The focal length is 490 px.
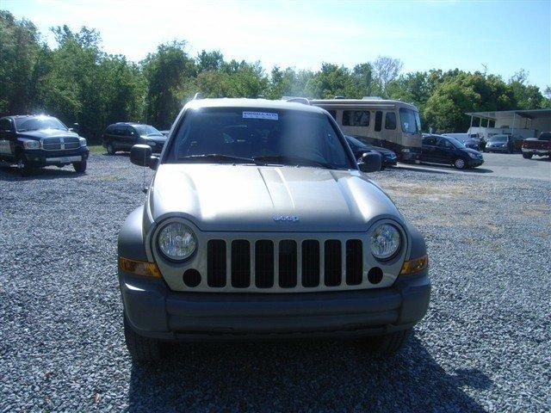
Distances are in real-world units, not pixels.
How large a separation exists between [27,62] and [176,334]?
29.5m

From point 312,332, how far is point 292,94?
5387 centimetres

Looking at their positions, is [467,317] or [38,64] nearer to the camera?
[467,317]

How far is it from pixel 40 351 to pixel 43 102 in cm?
2955

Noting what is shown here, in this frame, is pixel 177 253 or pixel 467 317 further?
pixel 467 317

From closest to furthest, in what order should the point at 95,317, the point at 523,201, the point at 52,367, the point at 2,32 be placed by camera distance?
the point at 52,367 < the point at 95,317 < the point at 523,201 < the point at 2,32

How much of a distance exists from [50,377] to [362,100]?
21889mm

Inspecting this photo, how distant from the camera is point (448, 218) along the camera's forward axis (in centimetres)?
972

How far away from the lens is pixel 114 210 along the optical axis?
9414 millimetres

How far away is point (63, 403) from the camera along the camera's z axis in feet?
9.61

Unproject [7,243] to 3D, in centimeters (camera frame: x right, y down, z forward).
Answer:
(-363, 50, 664)

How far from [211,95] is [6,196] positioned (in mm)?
36377

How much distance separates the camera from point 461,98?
61.8 m

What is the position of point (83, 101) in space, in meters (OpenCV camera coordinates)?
(-13.01, -7.13, 33.16)

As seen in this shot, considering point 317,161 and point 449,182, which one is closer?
point 317,161

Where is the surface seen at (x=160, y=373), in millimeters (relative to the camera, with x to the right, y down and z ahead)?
(-768, 1119, 3277)

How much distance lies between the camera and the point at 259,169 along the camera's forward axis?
378 centimetres

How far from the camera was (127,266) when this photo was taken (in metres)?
2.95

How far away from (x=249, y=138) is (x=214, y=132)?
312mm

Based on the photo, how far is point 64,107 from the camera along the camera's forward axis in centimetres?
3116

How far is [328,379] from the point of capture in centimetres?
327

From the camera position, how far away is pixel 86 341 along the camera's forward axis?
3.75m

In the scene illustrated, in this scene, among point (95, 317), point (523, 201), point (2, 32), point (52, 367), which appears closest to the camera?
point (52, 367)
